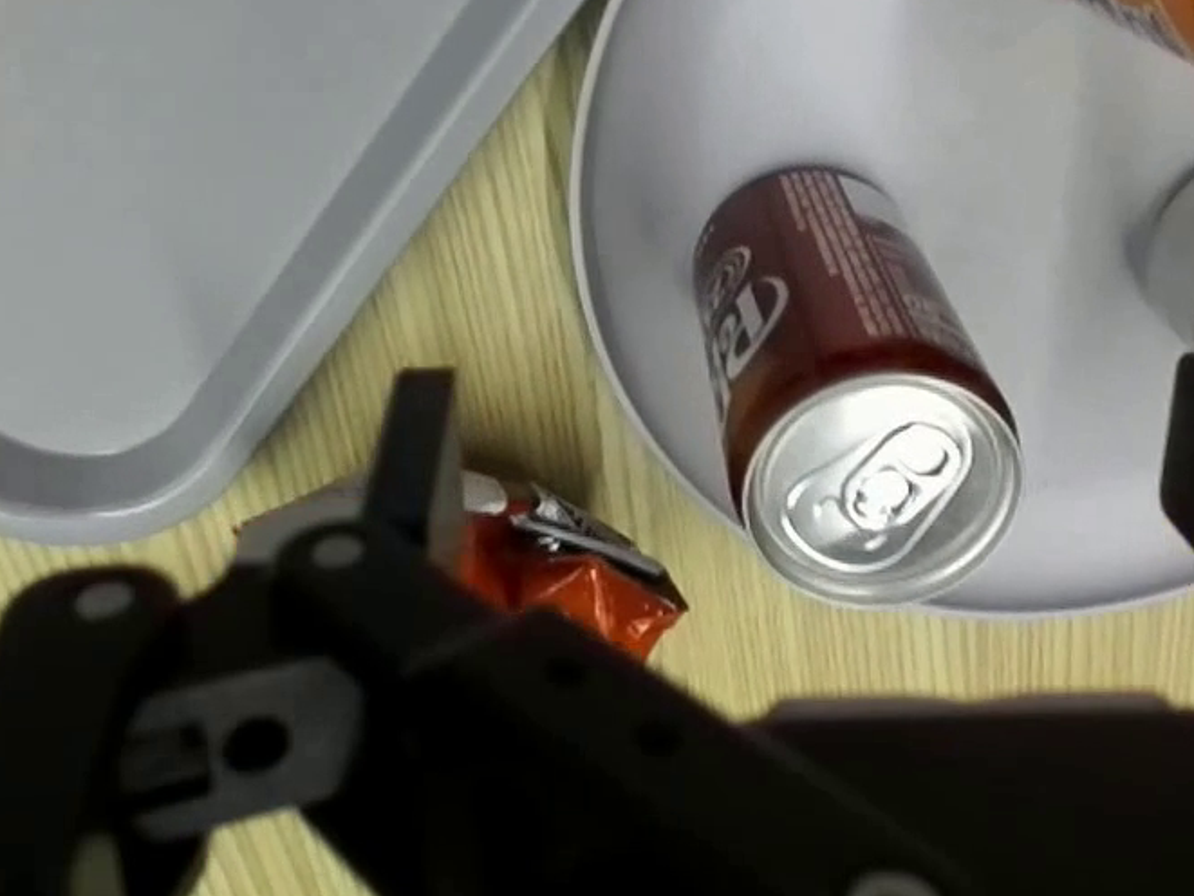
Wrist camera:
How far should the jaws open to grab the maroon metal can located at x=848, y=364? A rough figure will do. Write numbers in words.
Five centimetres
